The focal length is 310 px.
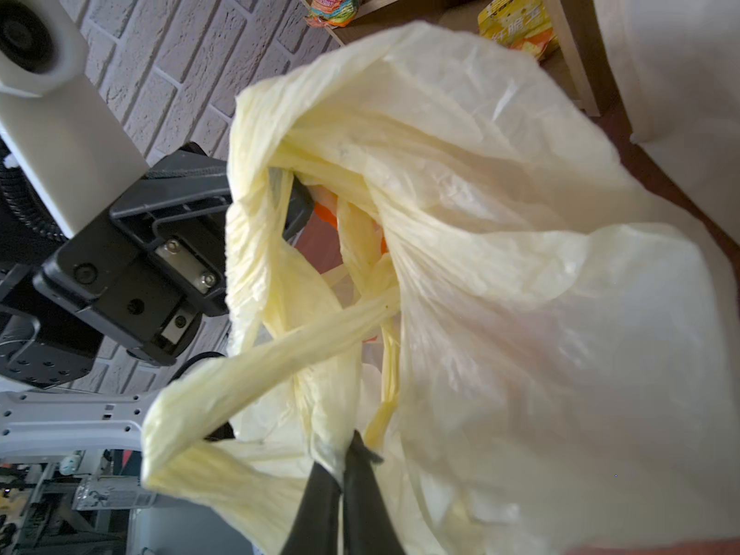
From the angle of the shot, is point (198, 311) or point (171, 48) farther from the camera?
point (171, 48)

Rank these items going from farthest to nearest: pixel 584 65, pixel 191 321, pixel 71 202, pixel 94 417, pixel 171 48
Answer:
1. pixel 171 48
2. pixel 94 417
3. pixel 584 65
4. pixel 191 321
5. pixel 71 202

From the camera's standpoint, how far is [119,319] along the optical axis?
0.127 m

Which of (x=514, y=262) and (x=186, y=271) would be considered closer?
(x=514, y=262)

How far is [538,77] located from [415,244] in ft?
0.149

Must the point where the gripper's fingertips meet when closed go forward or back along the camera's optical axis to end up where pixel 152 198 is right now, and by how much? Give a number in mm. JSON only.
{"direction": "forward", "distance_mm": 22}

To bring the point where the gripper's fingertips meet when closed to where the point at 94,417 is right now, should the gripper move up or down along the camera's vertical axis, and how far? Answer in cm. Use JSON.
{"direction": "down", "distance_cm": 10.6}

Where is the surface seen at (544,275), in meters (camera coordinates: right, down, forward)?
(0.039, 0.000, 0.076)

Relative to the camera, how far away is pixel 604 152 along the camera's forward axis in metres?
0.083

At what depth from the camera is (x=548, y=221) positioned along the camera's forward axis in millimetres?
81

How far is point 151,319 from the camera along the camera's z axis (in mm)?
138

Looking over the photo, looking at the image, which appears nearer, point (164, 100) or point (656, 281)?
point (656, 281)

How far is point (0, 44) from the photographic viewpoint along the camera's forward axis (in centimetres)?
9.2

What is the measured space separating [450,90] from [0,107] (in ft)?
0.511

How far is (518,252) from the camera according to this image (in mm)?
76

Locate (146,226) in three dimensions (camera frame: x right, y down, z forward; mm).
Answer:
(-99, -21, 128)

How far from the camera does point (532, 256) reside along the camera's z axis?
0.076 metres

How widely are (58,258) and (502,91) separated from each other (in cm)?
15.7

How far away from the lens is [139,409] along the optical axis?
36.7 centimetres

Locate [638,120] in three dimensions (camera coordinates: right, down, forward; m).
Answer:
(0.192, -0.107, 0.244)

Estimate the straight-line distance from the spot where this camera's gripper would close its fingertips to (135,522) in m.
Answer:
0.898

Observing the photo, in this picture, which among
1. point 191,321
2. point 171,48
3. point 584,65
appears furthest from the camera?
point 171,48

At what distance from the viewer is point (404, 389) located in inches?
3.44

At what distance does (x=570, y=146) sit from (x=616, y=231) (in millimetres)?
23

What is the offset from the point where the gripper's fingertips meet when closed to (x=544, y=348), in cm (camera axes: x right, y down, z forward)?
(5.3, -3.2, -1.3)

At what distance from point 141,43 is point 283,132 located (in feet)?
1.972

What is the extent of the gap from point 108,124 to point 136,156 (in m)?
0.016
